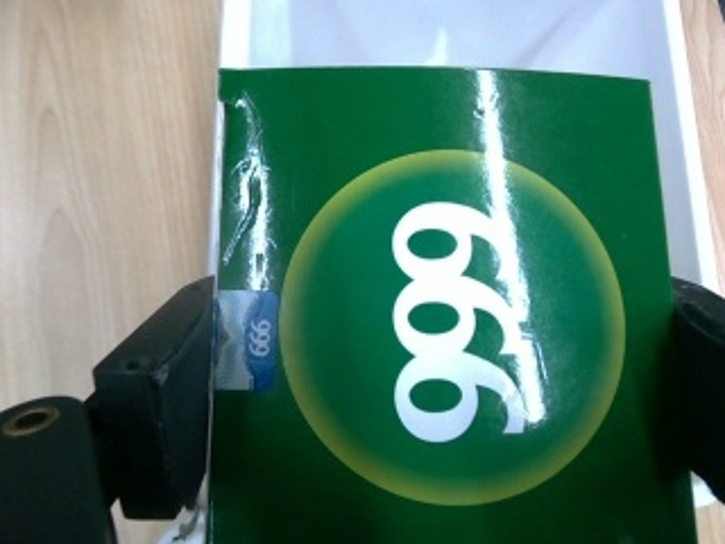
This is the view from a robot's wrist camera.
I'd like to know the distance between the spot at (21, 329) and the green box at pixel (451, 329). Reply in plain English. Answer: The spot at (21, 329) and the green box at pixel (451, 329) are 265 mm apart.
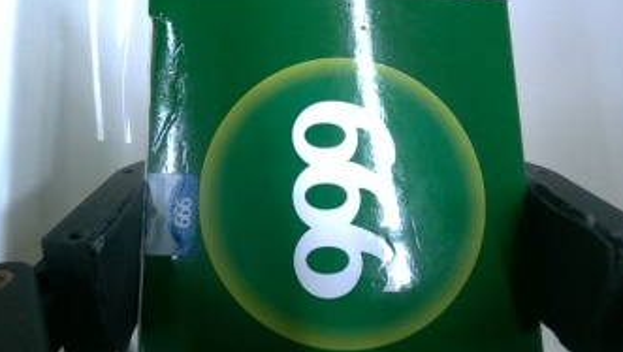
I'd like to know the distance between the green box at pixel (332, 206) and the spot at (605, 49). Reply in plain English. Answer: The green box at pixel (332, 206) and the spot at (605, 49) are 263 mm apart.
